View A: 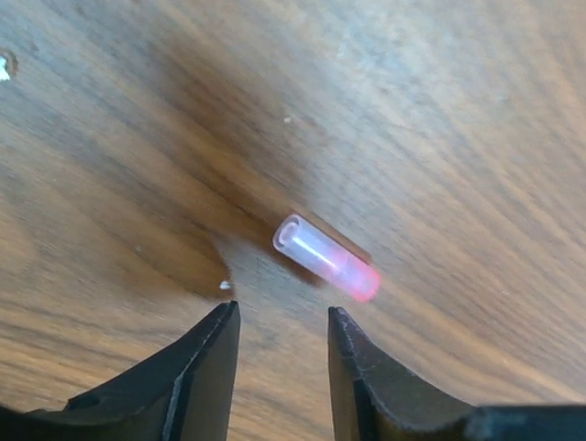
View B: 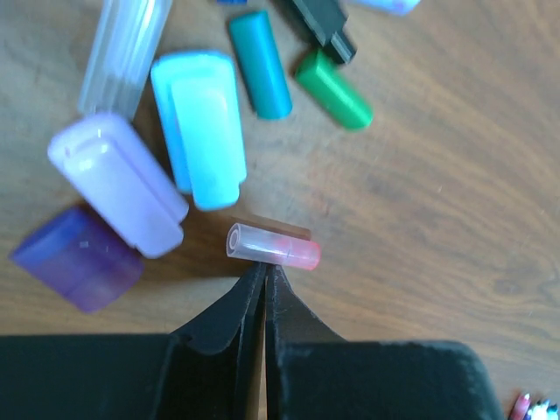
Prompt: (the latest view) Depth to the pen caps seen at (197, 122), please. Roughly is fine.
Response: ~10 centimetres

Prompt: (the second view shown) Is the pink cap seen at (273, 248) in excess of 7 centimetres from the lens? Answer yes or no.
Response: yes

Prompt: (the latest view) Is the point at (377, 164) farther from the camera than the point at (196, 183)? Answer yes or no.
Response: yes

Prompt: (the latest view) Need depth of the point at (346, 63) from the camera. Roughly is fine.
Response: ~11 centimetres

